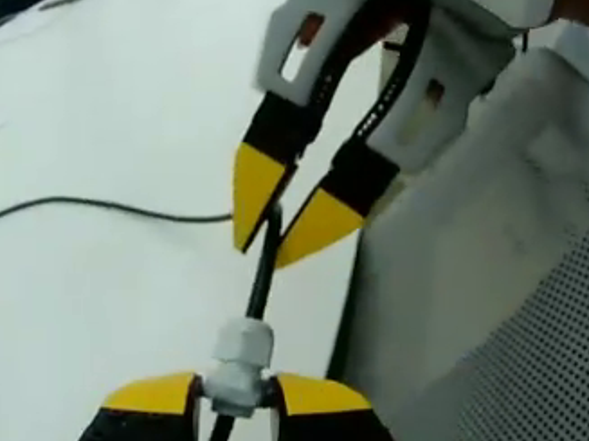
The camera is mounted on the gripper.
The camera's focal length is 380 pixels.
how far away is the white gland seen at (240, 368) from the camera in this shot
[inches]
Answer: around 4.5 in
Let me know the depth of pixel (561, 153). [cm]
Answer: around 17.7 cm
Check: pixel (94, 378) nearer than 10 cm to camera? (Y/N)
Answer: N
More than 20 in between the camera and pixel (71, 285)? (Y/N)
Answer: N
